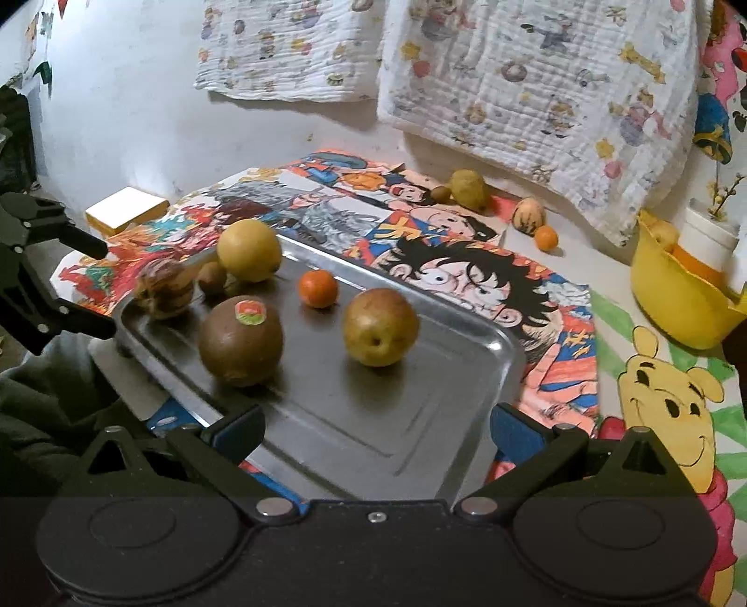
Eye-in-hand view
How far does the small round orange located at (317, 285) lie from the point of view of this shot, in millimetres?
The small round orange located at (317, 285) sits about 277 mm away.

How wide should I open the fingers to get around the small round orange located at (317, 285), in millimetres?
roughly 33 mm

